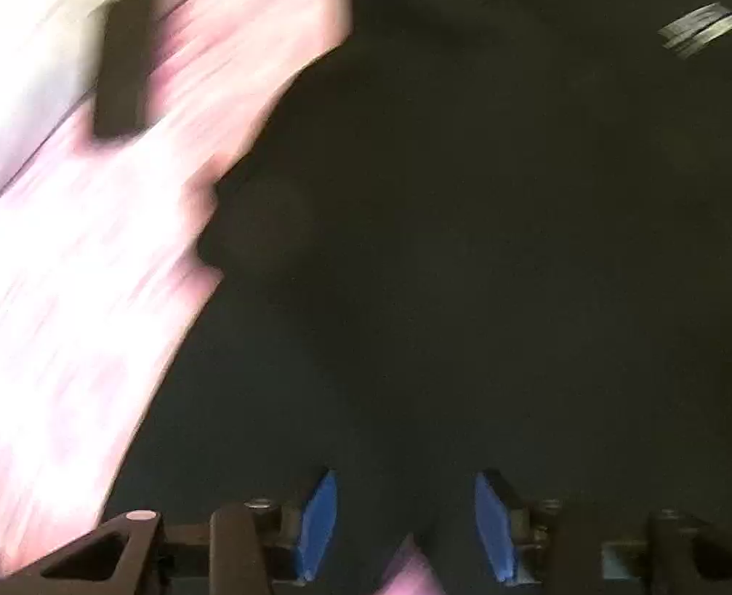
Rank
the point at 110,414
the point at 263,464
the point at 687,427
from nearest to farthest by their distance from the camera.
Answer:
the point at 687,427, the point at 263,464, the point at 110,414

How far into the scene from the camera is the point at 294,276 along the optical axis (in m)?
0.293

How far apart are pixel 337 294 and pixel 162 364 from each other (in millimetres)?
135

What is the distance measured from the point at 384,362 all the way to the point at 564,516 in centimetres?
17.3

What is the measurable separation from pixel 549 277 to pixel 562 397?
0.058 m

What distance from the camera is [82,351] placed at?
0.360 m

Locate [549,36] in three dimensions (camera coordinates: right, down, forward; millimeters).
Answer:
(112, -168, 298)

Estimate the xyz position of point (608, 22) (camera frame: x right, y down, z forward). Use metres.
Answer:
(0.149, -0.180, 0.286)

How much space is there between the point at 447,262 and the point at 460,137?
3.10 inches

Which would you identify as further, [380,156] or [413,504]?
[380,156]

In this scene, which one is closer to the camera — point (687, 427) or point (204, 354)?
point (687, 427)

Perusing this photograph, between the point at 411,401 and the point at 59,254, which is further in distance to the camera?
the point at 59,254

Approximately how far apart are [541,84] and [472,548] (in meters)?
0.255

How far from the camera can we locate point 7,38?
390 millimetres

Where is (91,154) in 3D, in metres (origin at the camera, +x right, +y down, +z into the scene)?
(-0.247, -0.132, 0.426)

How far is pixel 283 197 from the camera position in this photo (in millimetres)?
316

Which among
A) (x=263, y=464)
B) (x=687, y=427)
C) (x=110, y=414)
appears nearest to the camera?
(x=687, y=427)

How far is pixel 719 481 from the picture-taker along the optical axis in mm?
189

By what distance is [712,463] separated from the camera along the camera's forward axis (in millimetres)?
193

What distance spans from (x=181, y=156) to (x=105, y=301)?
122mm

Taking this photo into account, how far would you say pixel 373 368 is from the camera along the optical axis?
259mm

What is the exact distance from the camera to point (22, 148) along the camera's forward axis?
0.437 metres

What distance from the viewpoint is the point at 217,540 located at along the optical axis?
0.273ft
